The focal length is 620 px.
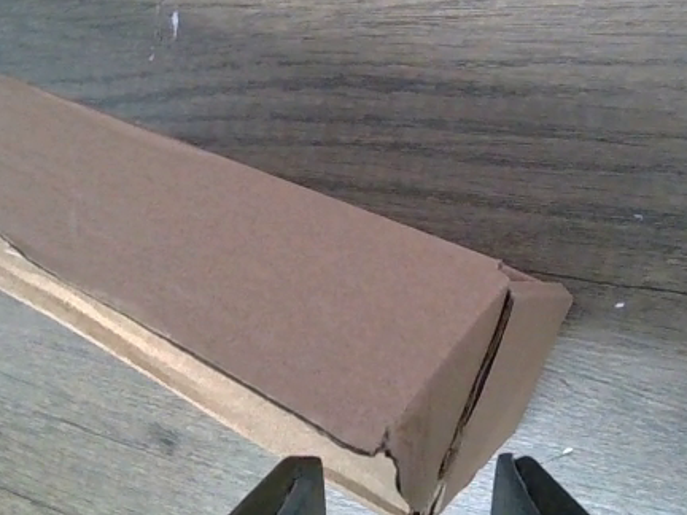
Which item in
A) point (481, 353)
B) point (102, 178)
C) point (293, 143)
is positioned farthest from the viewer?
point (293, 143)

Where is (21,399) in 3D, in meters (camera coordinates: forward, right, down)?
(0.301, -0.150, 0.067)

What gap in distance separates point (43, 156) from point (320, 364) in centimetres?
8.7

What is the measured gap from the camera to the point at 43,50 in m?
0.306

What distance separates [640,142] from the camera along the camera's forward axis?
18.6 centimetres

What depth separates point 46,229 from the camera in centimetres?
11.7

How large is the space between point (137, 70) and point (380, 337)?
226 millimetres

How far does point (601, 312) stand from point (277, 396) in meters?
0.135

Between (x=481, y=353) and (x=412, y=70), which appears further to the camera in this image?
(x=412, y=70)

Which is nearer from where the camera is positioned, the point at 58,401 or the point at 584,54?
the point at 584,54

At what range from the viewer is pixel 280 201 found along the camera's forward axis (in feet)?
0.424

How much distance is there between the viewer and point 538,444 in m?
0.195

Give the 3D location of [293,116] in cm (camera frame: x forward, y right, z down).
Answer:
(24.3, -1.9, -5.4)

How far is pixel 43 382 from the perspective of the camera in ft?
0.970

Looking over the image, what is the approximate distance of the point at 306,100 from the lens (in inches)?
9.47

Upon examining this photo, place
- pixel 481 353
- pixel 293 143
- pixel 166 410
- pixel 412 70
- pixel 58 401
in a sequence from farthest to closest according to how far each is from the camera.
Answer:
pixel 58 401
pixel 166 410
pixel 293 143
pixel 412 70
pixel 481 353

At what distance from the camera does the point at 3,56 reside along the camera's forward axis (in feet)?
1.045

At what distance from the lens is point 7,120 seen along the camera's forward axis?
0.508 feet

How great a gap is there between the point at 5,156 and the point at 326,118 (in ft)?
0.398

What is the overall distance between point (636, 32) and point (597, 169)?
44 mm

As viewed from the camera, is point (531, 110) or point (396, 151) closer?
point (531, 110)

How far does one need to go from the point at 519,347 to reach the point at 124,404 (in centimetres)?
19.8

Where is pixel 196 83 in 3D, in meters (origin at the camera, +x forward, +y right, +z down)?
(0.265, -0.060, -0.072)
